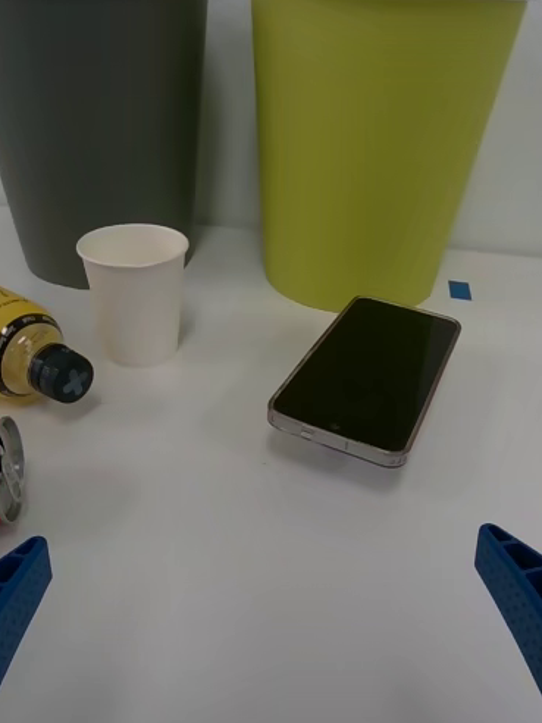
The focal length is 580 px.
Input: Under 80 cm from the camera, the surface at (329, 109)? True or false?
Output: True
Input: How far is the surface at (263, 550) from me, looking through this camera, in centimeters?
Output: 27.9 cm
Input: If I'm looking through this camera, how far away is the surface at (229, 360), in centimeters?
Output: 41.9 cm
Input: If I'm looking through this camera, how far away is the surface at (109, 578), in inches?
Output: 10.3 in
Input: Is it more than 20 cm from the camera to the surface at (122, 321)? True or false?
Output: True
